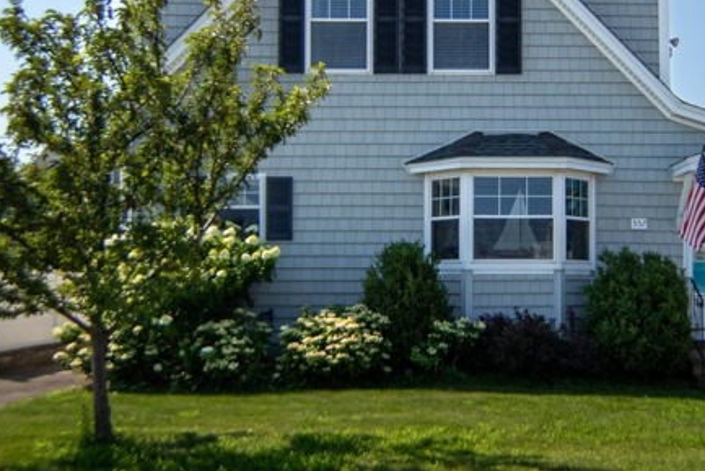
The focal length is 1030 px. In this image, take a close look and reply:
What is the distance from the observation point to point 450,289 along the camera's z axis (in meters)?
15.2

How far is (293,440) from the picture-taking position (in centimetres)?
923

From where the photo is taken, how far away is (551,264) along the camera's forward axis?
1483cm

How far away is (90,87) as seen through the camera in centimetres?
842

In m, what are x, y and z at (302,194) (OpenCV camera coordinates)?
(-0.75, -0.62, 15.62)

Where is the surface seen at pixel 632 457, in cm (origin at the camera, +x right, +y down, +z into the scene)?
(233, 184, 856)

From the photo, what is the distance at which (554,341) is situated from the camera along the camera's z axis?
1381 cm

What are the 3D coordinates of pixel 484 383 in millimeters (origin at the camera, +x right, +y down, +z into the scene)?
(1732, 1936, 13543)

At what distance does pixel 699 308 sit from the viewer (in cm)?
1469

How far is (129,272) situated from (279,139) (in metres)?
1.77

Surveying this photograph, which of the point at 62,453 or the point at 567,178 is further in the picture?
the point at 567,178

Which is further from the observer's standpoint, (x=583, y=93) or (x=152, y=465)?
(x=583, y=93)

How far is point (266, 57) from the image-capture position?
51.5 feet

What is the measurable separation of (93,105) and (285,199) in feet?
23.8

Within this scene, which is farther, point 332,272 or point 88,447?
point 332,272

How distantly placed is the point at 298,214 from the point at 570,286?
13.7 ft

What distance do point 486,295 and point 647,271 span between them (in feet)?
7.73

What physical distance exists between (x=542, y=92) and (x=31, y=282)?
30.3 feet

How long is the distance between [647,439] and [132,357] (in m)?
6.95

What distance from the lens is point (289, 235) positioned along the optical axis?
1564 centimetres

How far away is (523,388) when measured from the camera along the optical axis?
519 inches
